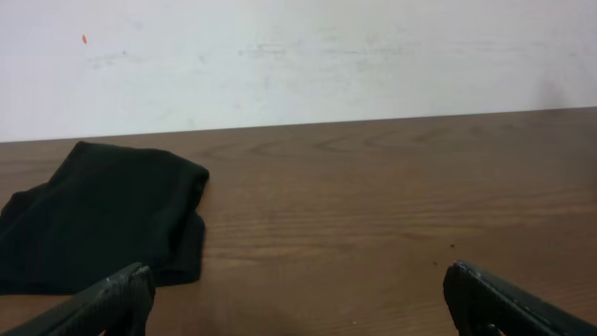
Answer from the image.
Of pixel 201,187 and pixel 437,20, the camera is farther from pixel 437,20.
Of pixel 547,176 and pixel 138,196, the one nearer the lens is pixel 138,196.
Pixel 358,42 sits fifty-eight centimetres from the camera.
